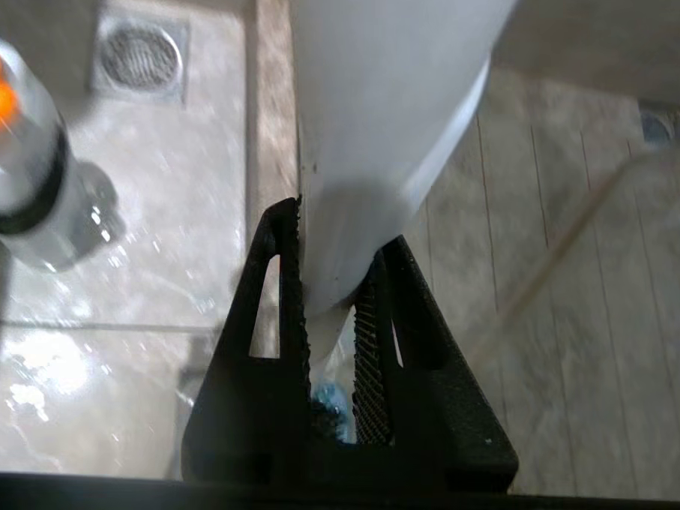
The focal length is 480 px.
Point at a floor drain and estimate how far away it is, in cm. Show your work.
Position in the image: (140, 53)
Edges: (100, 59), (179, 59)
Size in the image = 179 - 100 = 79 px
True size ~ 8.1 cm
Distance from the camera = focal length * true size / size in the image = 480 * 8.1 / 79 = 49.2 cm
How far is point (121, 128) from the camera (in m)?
0.48
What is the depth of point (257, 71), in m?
0.48
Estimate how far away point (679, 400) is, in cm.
57.1
